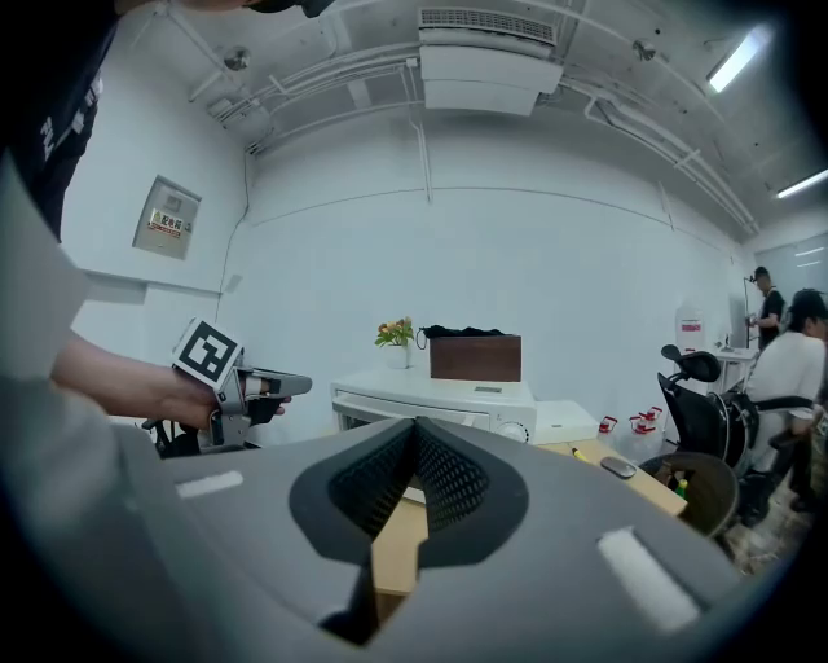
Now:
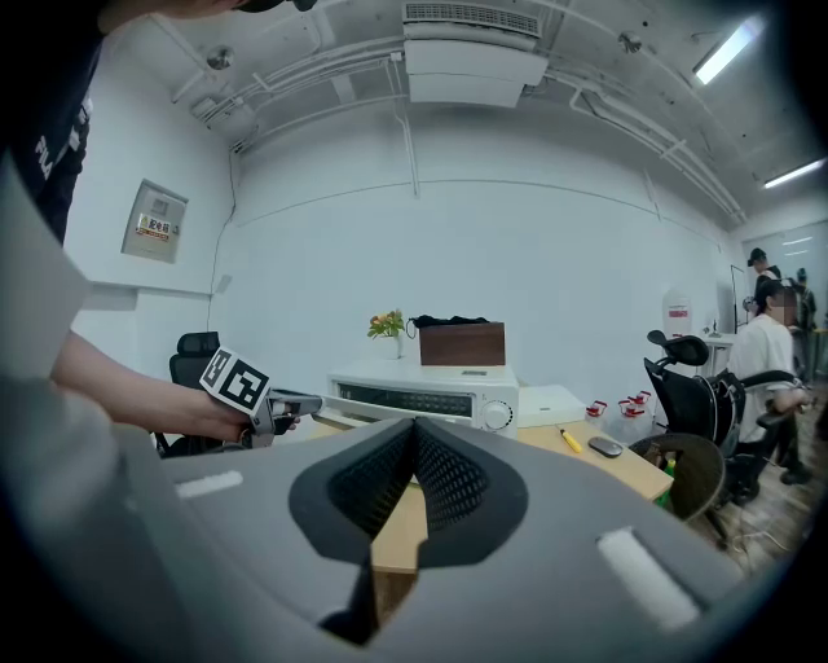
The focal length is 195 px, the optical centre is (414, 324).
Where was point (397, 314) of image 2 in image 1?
[407, 322]
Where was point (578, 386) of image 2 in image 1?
[591, 402]
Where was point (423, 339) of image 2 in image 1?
[434, 350]
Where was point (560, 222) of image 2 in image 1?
[575, 231]
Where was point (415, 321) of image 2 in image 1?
[426, 331]
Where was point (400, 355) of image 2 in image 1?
[408, 365]
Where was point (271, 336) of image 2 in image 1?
[278, 337]
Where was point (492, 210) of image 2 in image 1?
[506, 218]
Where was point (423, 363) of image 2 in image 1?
[433, 375]
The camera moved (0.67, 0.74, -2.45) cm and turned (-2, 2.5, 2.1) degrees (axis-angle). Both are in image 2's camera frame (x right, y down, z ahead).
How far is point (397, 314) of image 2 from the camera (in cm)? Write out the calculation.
Same point in image 1: (407, 322)
Lens distortion: small
Corrected for the turn = (407, 322) rotated by (2, -2.5, -2.1) degrees = (398, 316)
Disparity in y = 316 - 314 = 2 px, too small to triangulate
Depth by eye ≈ 60.9 cm
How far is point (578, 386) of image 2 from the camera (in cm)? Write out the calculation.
Same point in image 1: (591, 402)
Lens distortion: too large to triangulate
Depth by eye ≈ 113.7 cm
